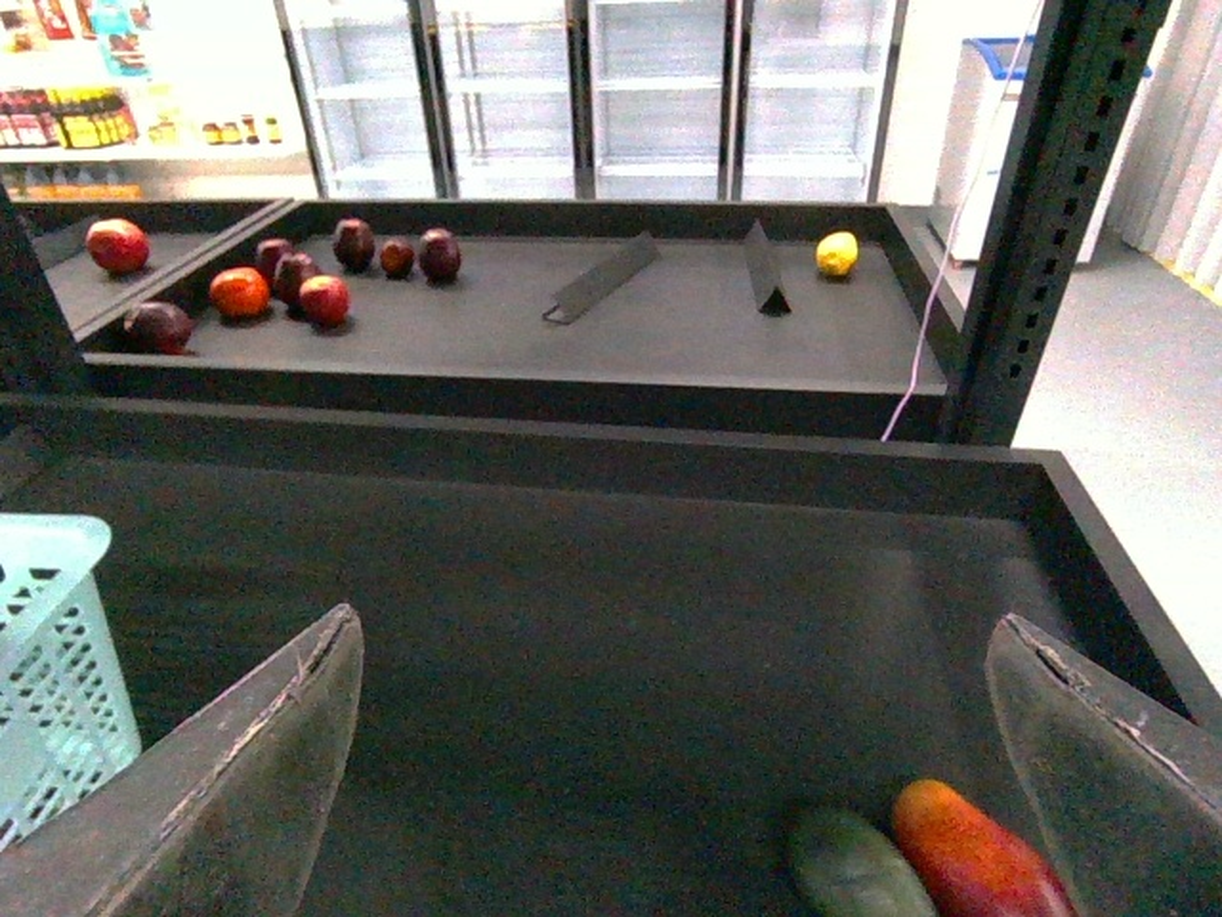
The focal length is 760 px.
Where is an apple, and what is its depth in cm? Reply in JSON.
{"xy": [117, 243], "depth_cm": 140.1}
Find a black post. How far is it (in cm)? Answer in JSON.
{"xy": [1093, 46], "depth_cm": 55.6}
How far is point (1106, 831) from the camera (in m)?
0.079
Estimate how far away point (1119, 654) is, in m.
0.564
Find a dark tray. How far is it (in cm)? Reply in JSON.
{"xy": [646, 639], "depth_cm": 63.8}
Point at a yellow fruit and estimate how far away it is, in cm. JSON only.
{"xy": [837, 249], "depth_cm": 128.4}
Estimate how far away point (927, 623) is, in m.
0.649
